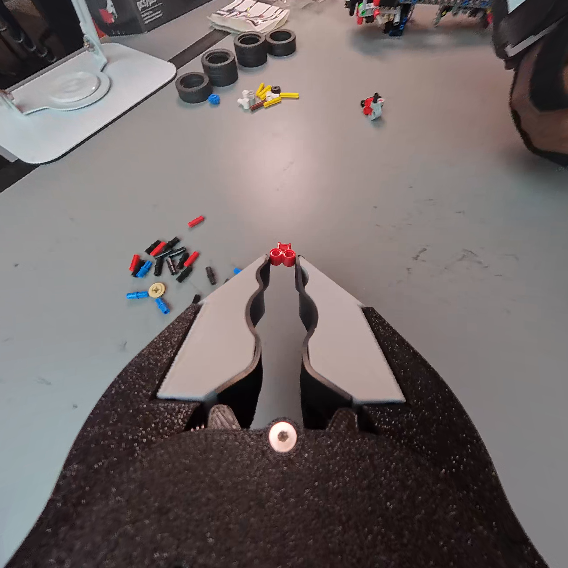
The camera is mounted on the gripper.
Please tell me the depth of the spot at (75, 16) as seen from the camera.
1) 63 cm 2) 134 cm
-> 2)
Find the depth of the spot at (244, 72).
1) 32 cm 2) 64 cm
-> 1)
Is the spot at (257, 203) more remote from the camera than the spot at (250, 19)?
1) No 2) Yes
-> 1)
